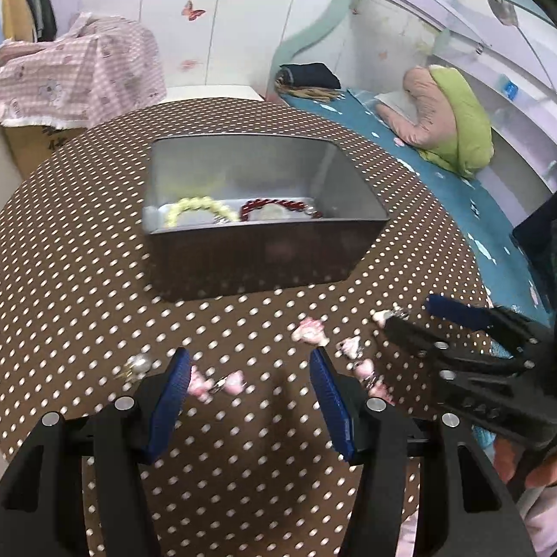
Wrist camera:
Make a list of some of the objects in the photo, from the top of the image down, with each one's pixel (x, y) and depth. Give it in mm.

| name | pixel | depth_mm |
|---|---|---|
| dark folded clothing | [316, 75] | 1087 |
| pink pillow | [436, 125] | 914 |
| red bead bracelet | [250, 206] | 220 |
| yellow bead bracelet | [222, 213] | 211 |
| dark brown box | [198, 257] | 140 |
| pink hair tie | [310, 330] | 170 |
| pink hair tie | [352, 347] | 166 |
| pink hair tie | [364, 370] | 158 |
| pink hair tie | [234, 384] | 144 |
| pink hair tie | [199, 387] | 142 |
| pink hair tie | [379, 389] | 153 |

